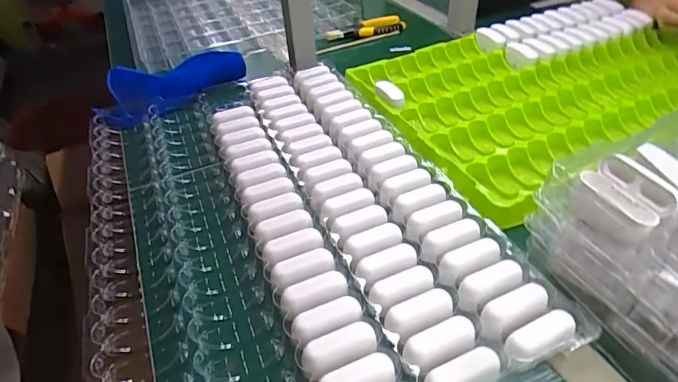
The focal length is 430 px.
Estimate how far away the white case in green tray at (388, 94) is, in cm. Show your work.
Endpoints: (376, 82), (404, 106)
Actual size ≈ 5.5 cm
Apparent size = √((404 - 376)² + (106 - 82)²) = 37 px
Distance = focal length × actual size / apparent size = 430 × 5.5 / 37 = 63.9 cm
